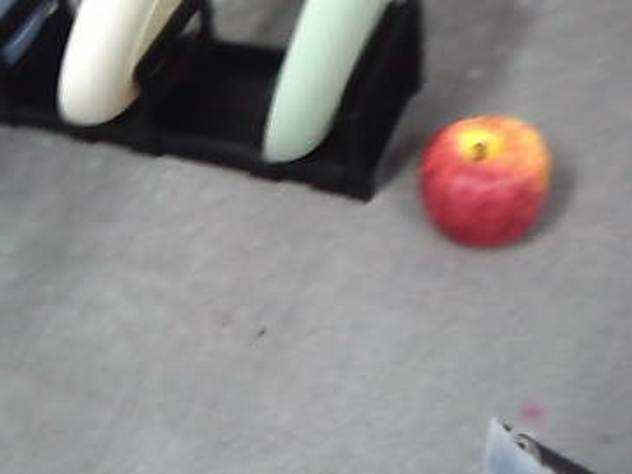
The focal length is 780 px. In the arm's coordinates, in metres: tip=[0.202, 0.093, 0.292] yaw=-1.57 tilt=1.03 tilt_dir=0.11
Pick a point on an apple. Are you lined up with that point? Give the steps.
Apple: pixel (487, 162)
Where the gripper would land if lowered vertically: below the image
Gap right in the image ~ 0.104 m
Gap up in the image ~ 0.259 m
Image right, in the arm's axes = (cos(yaw), sin(yaw)) = (cos(-1.57), sin(-1.57)) = (0.001, -1.000)
Image up, in the arm's axes = (-sin(yaw), cos(yaw)) = (1.000, 0.001)
Move = gap right * image right + gap up * image up = 0.104 * (0.001, -1.000) + 0.259 * (1.000, 0.001) = (0.259, -0.104) m
New position = tip + move = (0.202, 0.093) + (0.259, -0.104) = (0.461, -0.011) m
Length of the move = sqrt(0.259**2 + (-0.104)**2) = 0.279 m
Lined up (within 0.02 m)? 0.279 >= 0.02, so no
